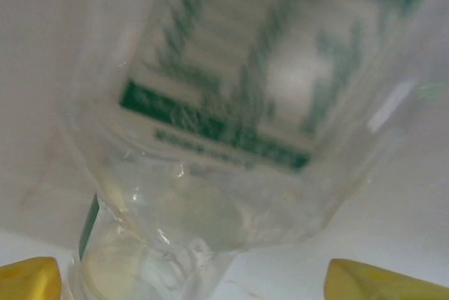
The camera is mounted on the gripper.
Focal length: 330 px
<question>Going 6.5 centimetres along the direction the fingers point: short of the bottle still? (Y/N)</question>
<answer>N.</answer>
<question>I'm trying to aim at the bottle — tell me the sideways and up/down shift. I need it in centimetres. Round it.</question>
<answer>Right 1 centimetre; up 5 centimetres.</answer>
